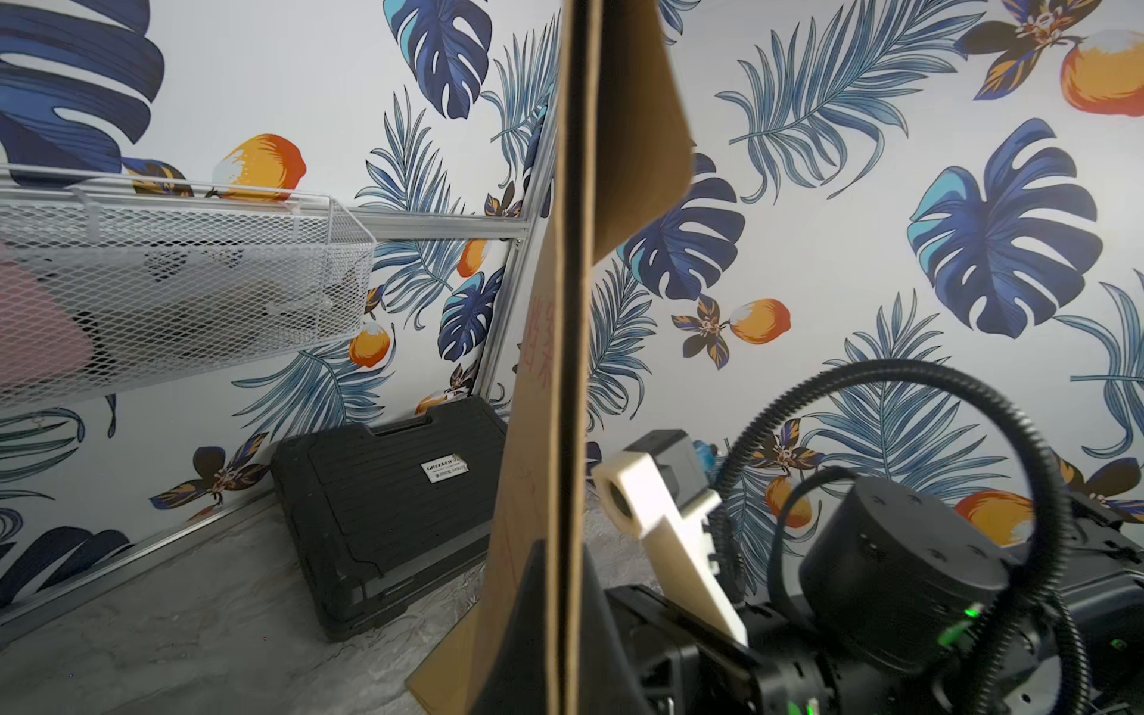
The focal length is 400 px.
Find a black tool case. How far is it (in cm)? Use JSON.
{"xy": [387, 493], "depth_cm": 56.7}
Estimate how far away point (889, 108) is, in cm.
54.3
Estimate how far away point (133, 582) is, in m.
0.45
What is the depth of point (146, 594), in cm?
44.2
